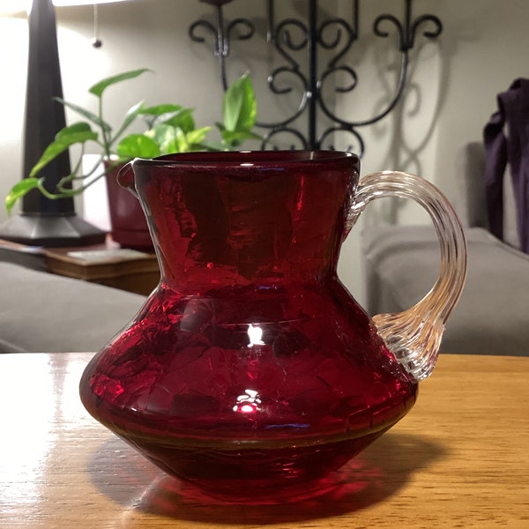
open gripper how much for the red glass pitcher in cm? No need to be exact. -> 11
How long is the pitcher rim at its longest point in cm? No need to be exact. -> 8
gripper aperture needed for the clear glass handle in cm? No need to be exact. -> 4
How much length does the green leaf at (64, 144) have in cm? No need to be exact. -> 8
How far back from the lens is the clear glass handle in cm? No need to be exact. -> 37
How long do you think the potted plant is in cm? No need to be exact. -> 31
